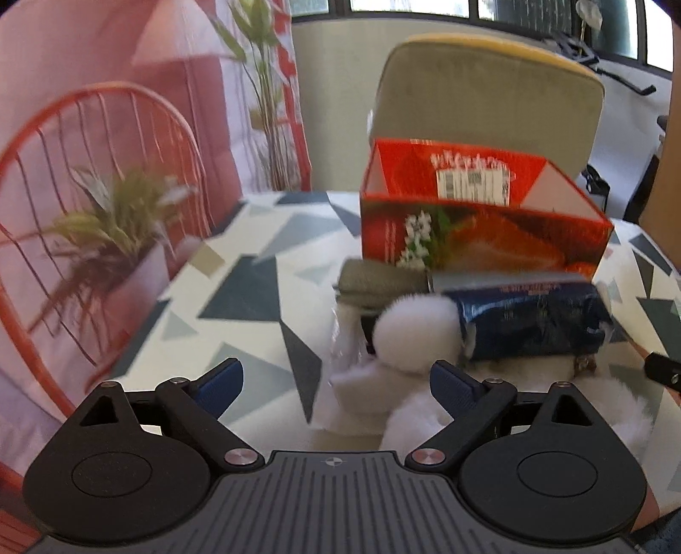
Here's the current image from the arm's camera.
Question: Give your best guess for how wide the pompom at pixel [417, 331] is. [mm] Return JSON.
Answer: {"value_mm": 67}

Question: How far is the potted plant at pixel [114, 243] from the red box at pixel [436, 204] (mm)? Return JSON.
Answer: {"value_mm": 387}

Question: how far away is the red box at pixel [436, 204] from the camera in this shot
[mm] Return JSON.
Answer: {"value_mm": 302}

